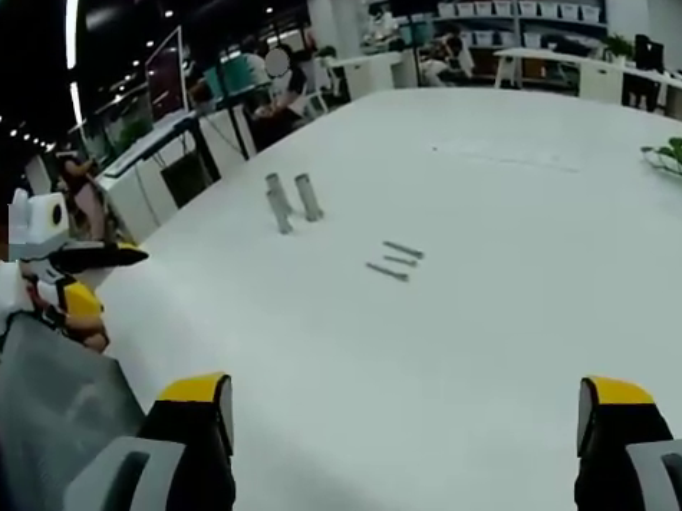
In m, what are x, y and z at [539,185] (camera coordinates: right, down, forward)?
(0.269, -0.096, 0.347)

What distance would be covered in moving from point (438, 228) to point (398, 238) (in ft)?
0.158

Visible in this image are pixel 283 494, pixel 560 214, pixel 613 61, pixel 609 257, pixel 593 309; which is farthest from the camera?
pixel 613 61

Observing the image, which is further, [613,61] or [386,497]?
[613,61]

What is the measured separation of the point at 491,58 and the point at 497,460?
540.7cm

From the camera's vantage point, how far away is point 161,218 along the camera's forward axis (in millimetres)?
1913

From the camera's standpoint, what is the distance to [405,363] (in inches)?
8.75

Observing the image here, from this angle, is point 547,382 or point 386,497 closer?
point 386,497

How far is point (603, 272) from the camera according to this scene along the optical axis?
8.44 inches

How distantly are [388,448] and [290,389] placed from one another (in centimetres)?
9.4

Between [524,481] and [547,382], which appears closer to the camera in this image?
[524,481]

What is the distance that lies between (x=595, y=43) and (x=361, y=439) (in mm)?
5260

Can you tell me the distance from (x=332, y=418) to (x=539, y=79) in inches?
197.77

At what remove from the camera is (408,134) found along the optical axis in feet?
1.983

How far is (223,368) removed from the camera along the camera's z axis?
26.7 centimetres

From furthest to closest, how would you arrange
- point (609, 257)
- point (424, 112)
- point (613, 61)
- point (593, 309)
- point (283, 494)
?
1. point (613, 61)
2. point (424, 112)
3. point (609, 257)
4. point (593, 309)
5. point (283, 494)

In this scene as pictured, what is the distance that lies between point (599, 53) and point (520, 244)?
470.4 centimetres

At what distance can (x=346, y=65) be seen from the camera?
10.021ft

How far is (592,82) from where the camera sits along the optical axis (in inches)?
60.69

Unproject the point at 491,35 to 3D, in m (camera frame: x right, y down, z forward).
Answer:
(2.251, -3.561, 3.487)

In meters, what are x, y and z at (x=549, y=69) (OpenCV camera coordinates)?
(2.900, -2.738, 3.037)

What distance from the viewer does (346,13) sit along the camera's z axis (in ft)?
14.926

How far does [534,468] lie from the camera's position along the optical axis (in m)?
0.128
